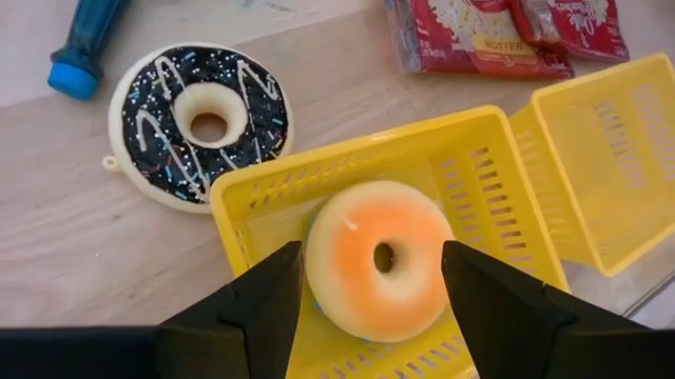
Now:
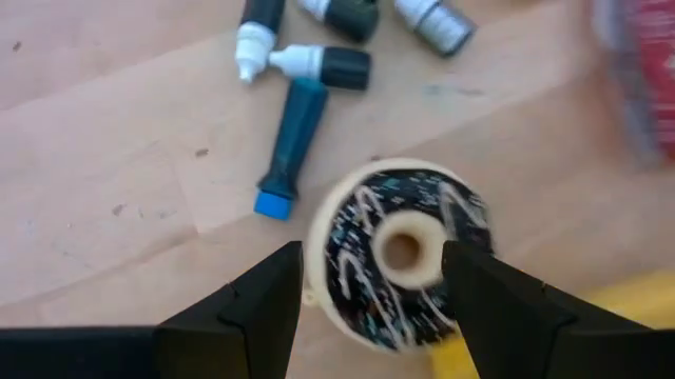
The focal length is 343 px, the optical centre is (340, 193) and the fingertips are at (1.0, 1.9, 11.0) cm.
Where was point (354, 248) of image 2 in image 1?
[153, 110]
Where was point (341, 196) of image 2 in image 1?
[141, 66]
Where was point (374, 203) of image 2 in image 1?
[174, 71]
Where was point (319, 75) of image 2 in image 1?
out of view
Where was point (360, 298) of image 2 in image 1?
[157, 152]
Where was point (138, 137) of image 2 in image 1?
out of view
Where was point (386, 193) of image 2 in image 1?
[187, 64]
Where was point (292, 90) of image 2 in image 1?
out of view
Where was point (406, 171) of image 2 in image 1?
[207, 49]
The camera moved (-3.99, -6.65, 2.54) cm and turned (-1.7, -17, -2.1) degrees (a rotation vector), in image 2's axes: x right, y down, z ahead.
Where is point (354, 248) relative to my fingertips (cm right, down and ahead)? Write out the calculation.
Same point in image 1: (153, 110)
Lens distortion: small
Without the rotation = (153, 110) rotated by (1.7, 17, 2.1) degrees = (272, 104)
Shift in y = 104 - 248 = -144 px
Pixels from centre = 104 - 193 = -89 px
Depth = (focal length × move down - pixels from centre × move ahead) / shift = (343 × (-6.65) - (-89) × 2.54) / (-144) = (-2280.95 - (-226.06)) / (-144) = -2054.89 / (-144) = 14.3 cm
Right of the camera = (x - centre x) × depth / focal length = (354 - 340) × 14.3 / 343 = 0.6 cm
Down from the camera = (y - centre y) × depth / focal length = (248 - 193) × 14.3 / 343 = 2.3 cm
Offset = (right, down, depth) - fingertips = (0.6, 2.3, 14.3) - (1.0, 1.9, 11.0) = (-0.4, 0.4, 3.3) cm
Between the fingers? no
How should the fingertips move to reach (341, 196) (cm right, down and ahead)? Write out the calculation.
Same point in image 1: (141, 66)
Lens distortion: small
Without the rotation = (141, 66) rotated by (1.7, 17, 2.1) degrees = (263, 64)
Shift in y = 64 - 196 = -132 px
Pixels from centre = 64 - 193 = -129 px
Depth = (focal length × move down - pixels from centre × move ahead) / shift = (343 × (-6.65) - (-129) × 2.54) / (-132) = (-2280.95 - (-327.66)) / (-132) = -1953.29 / (-132) = 14.8 cm
Right of the camera = (x - centre x) × depth / focal length = (341 - 340) × 14.8 / 343 = 0.0 cm
Down from the camera = (y - centre y) × depth / focal length = (196 - 193) × 14.8 / 343 = 0.1 cm
Offset = (right, down, depth) - fingertips = (0.0, 0.1, 14.8) - (1.0, 1.9, 11.0) = (-1.0, -1.8, 3.8) cm
Between the fingers? no
